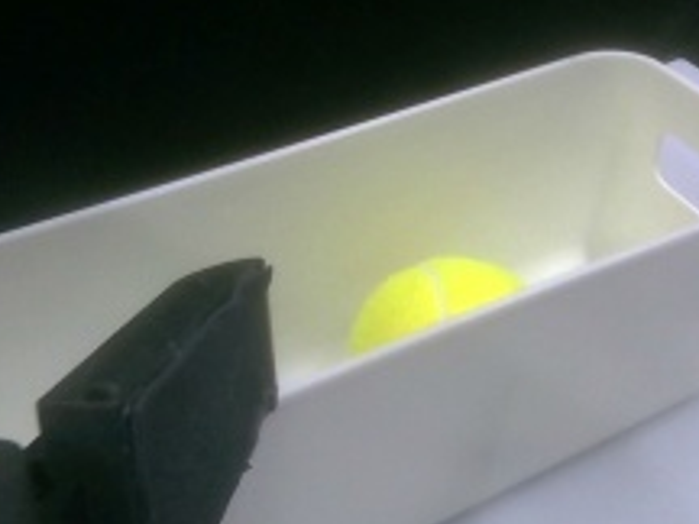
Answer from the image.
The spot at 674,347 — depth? around 21 cm
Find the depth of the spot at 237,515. around 18 cm
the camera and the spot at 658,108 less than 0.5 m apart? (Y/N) Y
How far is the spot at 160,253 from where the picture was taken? around 23 cm
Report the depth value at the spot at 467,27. around 107 cm
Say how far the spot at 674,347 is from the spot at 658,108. around 9 cm
